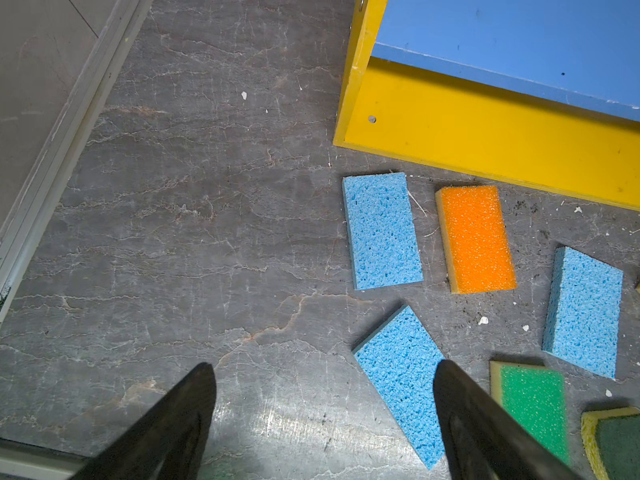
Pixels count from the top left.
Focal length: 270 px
Measuring x from the photo's centre, increasing to the left, is the scourer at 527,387's horizontal error negative or positive? Answer: negative
If you tore the picture into two strips with a vertical tear separating the orange sponge at 479,264 from the light blue sponge at 586,285, which strip would the light blue sponge at 586,285 be on, the right or left strip? Answer: right
Treating the picture as a map oriented with south at the top, which is further south: the scourer or the light blue sponge at 586,285? Answer: the light blue sponge
If I drag the light blue sponge at 586,285 straight toward the orange sponge at 479,264, which way does it move in the image, left or right? Answer: left
With col = 1 - int(2 * x / width), which index would the scourer get, column 1 or column 0? Answer: column 0
Once the picture is rotated 180 degrees, which would have the larger top-origin y pixel value, the orange sponge at 479,264 or the scourer? Answer: the orange sponge
